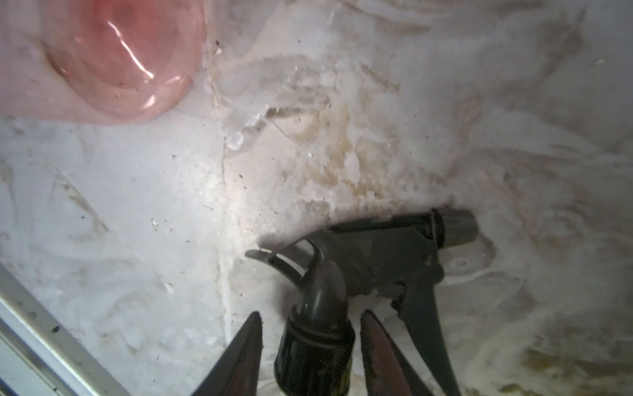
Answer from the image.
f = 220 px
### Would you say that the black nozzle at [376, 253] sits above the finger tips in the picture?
Yes.

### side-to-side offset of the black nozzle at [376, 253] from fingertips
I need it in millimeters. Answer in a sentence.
The TCP must translate sideways to align with the black nozzle at [376, 253], by 26mm right.

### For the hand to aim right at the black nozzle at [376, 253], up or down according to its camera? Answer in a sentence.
To line up on the black nozzle at [376, 253], the camera view shows the gripper should go up.

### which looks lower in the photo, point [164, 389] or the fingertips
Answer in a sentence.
Point [164, 389] is lower in the photo.

